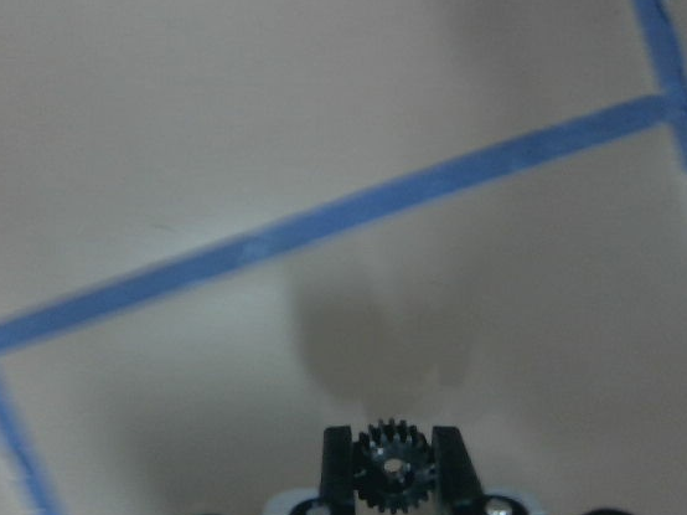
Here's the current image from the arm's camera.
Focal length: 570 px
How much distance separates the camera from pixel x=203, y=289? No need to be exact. 18 cm
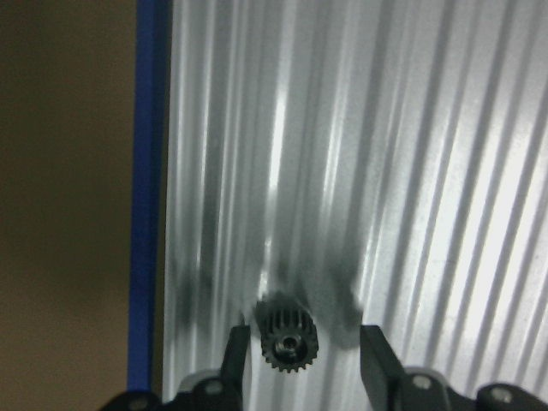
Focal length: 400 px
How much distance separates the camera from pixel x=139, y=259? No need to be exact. 16 cm
